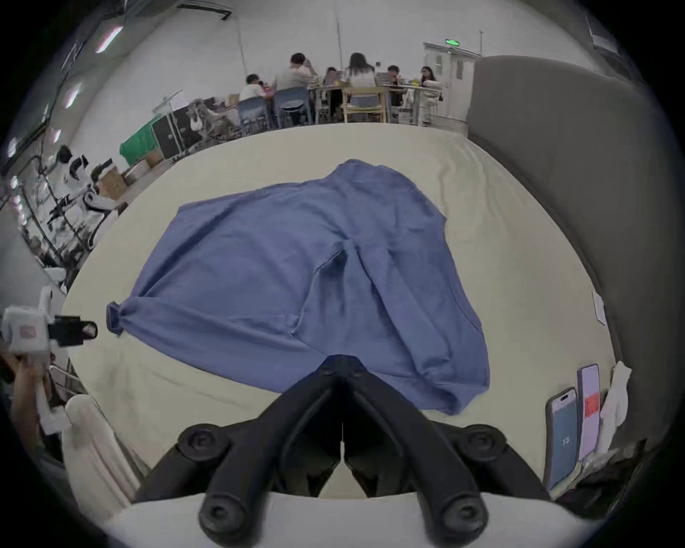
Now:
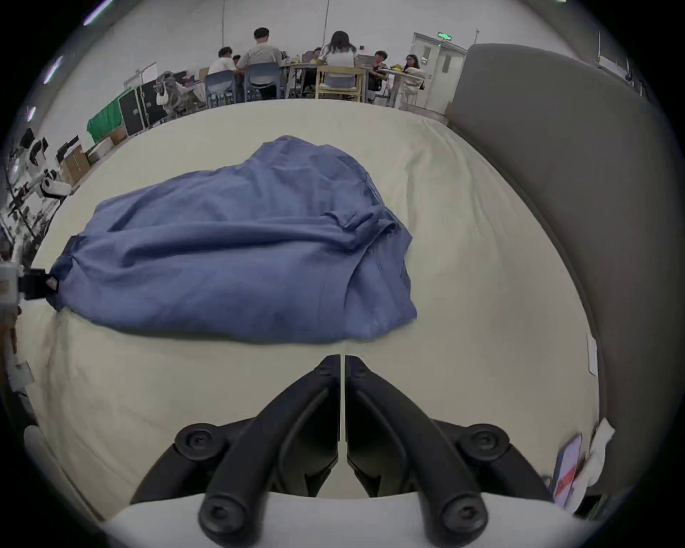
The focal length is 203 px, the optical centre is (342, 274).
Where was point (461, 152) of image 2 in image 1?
[478, 161]
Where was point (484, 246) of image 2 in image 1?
[494, 223]
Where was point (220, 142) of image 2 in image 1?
[296, 160]
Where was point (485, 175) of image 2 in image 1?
[497, 177]
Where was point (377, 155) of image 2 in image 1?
[418, 170]
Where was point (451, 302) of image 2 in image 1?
[476, 249]
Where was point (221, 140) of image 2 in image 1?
[296, 158]
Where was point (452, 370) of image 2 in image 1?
[481, 281]
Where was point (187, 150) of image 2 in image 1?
[267, 165]
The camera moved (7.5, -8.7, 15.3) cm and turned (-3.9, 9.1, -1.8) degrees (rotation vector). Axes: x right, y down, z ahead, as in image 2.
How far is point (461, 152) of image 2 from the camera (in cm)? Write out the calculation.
Match in image 1: (478, 161)
Lens distortion: too large to triangulate
Depth ≈ 46.0 cm
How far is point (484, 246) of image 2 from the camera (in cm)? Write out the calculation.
Match in image 1: (494, 223)
Lens distortion: too large to triangulate
Depth ≈ 24.0 cm
